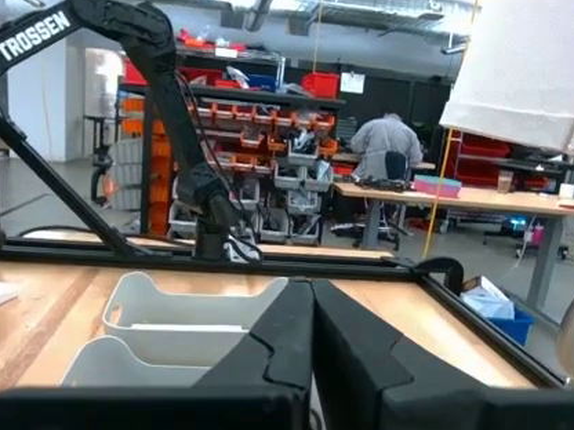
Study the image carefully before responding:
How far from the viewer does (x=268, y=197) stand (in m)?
2.517

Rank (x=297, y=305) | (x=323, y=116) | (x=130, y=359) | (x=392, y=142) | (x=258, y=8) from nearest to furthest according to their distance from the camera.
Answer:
(x=297, y=305) → (x=130, y=359) → (x=323, y=116) → (x=392, y=142) → (x=258, y=8)

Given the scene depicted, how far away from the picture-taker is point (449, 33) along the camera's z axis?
4911mm

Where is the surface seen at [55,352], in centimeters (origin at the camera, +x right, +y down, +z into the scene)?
(-24.3, 14.4, 45.2)

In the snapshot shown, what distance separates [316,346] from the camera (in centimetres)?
8.7

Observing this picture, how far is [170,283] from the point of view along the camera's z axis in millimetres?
672

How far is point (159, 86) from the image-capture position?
654 mm

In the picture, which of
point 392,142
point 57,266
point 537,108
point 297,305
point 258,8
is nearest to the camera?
point 297,305

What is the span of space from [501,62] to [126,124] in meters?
2.873

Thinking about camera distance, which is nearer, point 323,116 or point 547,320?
point 323,116

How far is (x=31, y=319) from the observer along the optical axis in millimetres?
510

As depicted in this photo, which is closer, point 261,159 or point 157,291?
point 157,291

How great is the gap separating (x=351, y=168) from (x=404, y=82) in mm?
2411

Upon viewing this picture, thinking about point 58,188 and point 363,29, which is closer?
point 58,188

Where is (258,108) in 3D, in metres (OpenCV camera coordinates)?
(-0.158, -0.581, 2.429)

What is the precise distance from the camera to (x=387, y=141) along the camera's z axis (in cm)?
278.5

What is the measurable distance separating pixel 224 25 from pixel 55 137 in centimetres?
214.8

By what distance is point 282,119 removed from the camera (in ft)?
7.814

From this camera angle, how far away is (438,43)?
4947 mm

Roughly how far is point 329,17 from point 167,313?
16.004 ft

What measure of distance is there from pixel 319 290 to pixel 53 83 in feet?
16.961

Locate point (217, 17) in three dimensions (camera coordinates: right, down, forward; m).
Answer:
(-0.760, -2.139, 4.790)

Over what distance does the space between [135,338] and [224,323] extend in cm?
15.6
